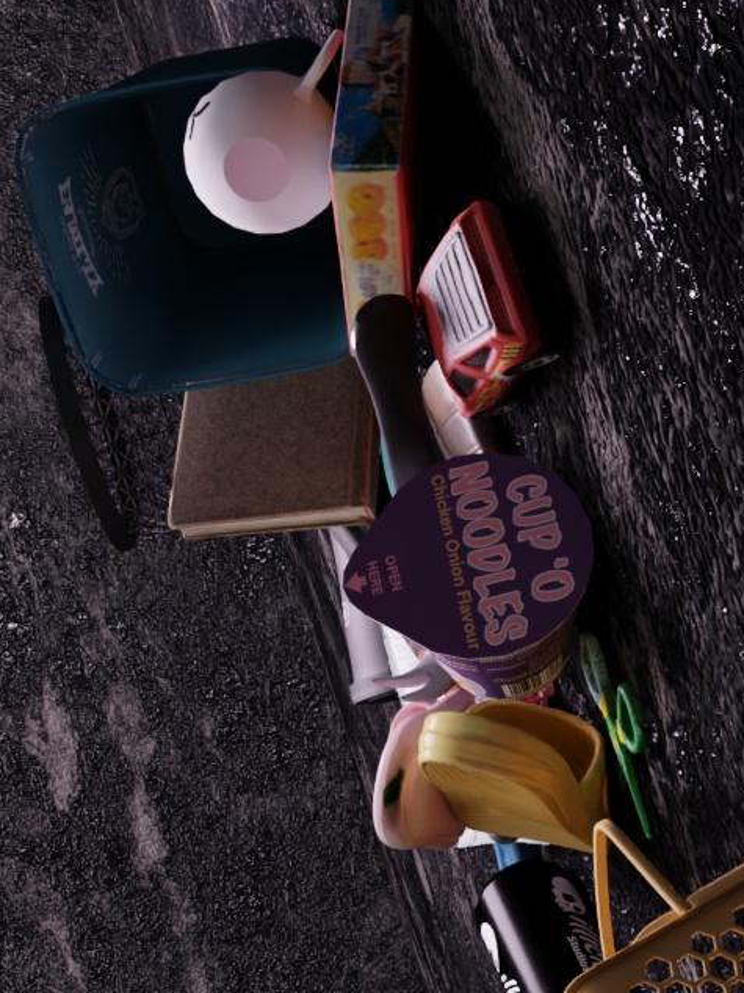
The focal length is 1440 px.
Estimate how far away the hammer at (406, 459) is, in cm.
85.0
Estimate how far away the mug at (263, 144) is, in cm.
80.6
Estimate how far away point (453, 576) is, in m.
0.760
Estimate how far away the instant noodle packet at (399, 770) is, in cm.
115.0
